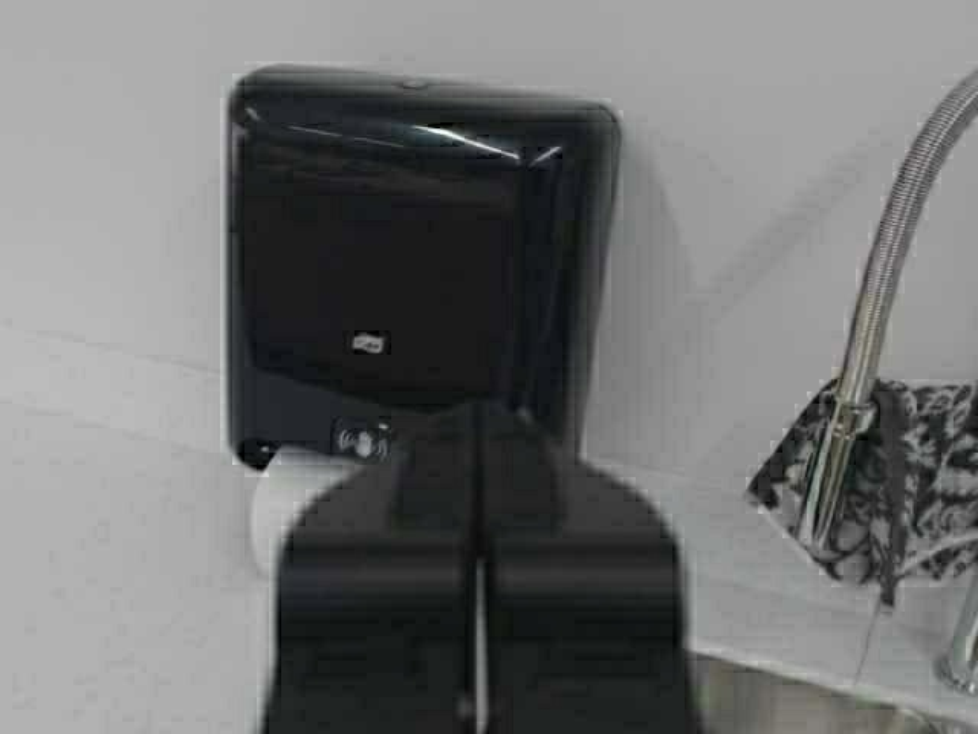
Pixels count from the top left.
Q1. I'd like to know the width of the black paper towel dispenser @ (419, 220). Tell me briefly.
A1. 0.296 metres

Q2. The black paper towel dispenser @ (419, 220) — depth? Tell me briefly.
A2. It's 0.737 metres away.

